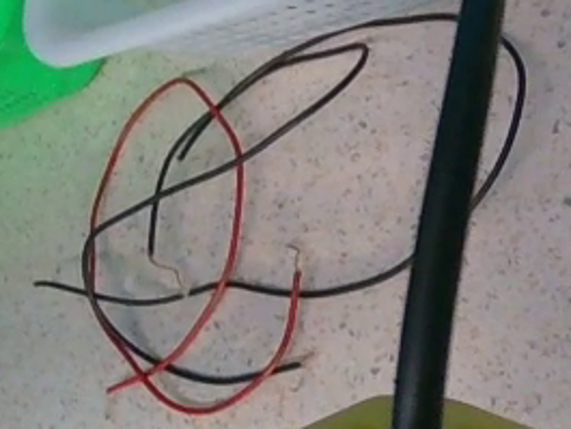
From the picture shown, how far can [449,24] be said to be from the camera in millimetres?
375

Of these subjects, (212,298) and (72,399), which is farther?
(72,399)

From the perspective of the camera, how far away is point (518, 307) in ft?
1.081

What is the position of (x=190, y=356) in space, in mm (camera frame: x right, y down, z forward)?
(-45, 70, 439)

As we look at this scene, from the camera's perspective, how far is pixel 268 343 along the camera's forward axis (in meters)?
0.408

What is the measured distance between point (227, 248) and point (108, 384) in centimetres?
10.2

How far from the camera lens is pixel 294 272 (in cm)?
39.3

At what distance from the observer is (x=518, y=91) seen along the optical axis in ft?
1.128

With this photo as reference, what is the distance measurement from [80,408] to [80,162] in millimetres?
144

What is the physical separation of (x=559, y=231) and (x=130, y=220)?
25.5 centimetres

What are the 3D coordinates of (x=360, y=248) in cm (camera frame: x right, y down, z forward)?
(3.5, 1.5, 38.4)

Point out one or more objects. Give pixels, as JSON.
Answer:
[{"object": "black cable", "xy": [466, 98]}]

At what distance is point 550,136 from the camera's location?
33.3 cm

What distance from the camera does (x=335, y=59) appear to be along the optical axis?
417mm

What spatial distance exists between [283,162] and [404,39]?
8.7 centimetres

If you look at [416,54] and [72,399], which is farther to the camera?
[72,399]

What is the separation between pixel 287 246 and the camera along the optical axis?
412 mm

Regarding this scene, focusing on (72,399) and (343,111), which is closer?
(343,111)
